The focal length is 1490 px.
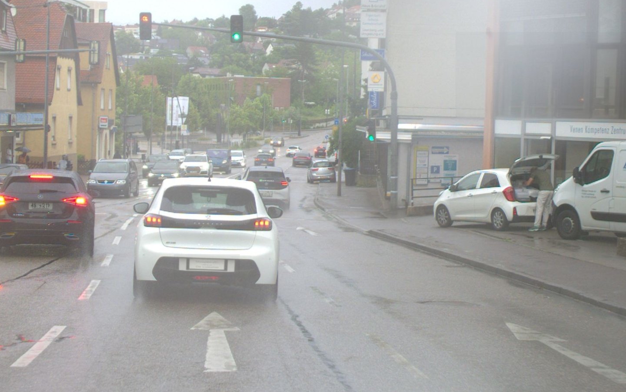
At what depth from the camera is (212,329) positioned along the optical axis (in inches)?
564

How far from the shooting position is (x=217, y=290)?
639 inches

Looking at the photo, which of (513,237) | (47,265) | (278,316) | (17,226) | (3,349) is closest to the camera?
(3,349)

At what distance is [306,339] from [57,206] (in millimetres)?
11139

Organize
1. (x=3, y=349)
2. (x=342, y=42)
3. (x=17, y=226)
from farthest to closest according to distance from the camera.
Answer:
(x=342, y=42) → (x=17, y=226) → (x=3, y=349)

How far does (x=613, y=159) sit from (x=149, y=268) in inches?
706

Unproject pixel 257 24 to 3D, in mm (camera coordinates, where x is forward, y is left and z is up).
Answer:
(53401, 1976, 6096)

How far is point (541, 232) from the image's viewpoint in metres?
35.2

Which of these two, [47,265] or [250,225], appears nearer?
[250,225]

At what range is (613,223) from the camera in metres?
32.4

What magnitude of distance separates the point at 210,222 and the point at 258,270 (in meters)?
0.74

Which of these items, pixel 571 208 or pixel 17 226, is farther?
pixel 571 208

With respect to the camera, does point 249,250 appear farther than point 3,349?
Yes

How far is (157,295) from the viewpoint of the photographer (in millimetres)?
16323

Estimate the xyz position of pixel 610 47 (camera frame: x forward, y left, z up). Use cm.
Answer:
(3662, -726, 359)

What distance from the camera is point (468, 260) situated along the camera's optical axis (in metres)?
27.6

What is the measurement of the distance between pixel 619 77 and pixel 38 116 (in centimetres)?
4337

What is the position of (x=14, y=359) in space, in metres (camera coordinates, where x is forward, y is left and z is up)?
(11.68, 2.34, -1.27)

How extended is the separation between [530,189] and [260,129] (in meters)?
20.5

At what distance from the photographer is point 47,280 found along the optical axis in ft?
64.5

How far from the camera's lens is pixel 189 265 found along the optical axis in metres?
16.3

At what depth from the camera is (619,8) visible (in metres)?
37.4

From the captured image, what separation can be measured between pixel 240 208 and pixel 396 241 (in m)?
16.8
